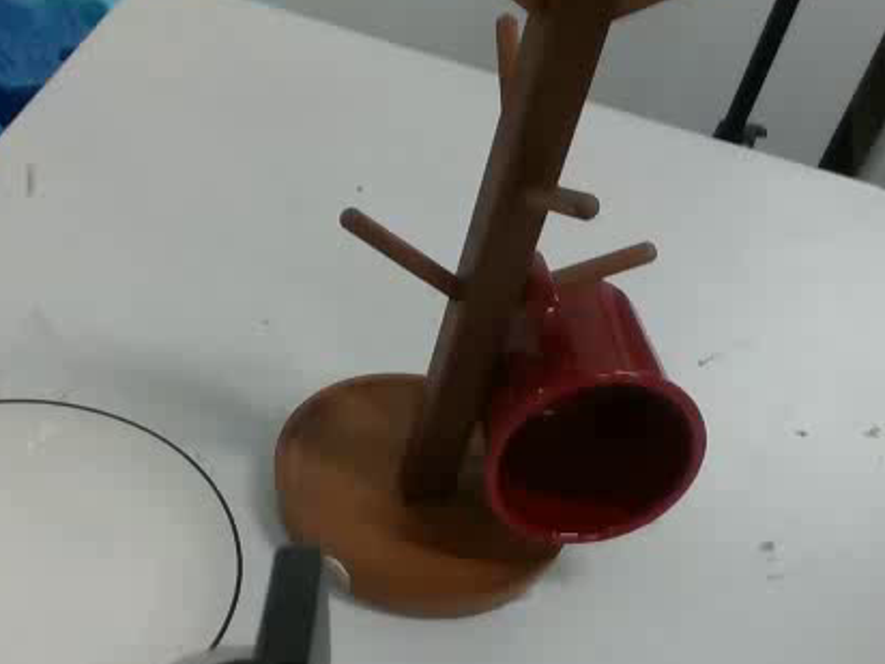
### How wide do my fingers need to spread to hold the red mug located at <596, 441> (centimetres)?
9.5 cm

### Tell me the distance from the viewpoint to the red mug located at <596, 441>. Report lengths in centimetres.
63.2 cm

